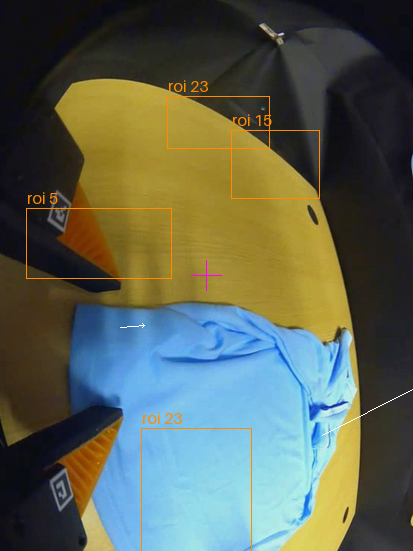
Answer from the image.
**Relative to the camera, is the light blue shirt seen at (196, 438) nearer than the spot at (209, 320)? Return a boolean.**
True

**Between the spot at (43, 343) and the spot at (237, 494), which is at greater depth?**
spot at (237, 494)

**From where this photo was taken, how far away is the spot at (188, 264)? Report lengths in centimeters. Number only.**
20.5

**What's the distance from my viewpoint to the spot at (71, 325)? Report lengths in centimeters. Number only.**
12.9

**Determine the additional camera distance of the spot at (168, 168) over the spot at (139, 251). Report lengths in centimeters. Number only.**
5.1

